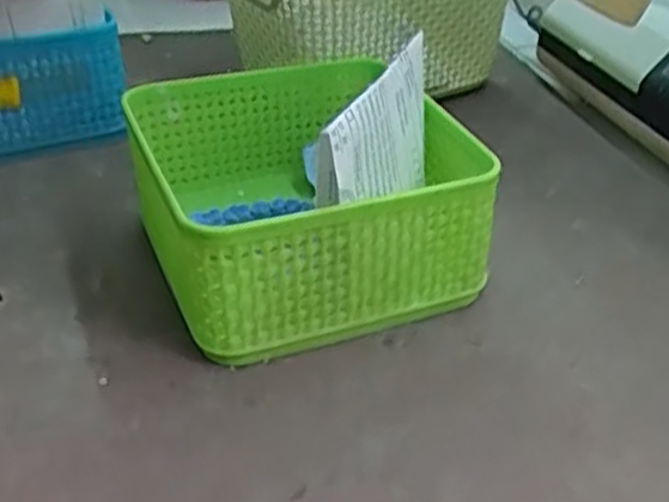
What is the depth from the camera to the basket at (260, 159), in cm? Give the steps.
Opposite edges: (134, 178), (500, 178)
Physical size across the line of sight ≈ 16.0 cm
Size in pixels = 500 - 134 = 366 px
Focal length ≈ 840 px
Distance from the camera = focal length × physical size / size in pixels = 840 × 16.0 / 366 = 36.7 cm
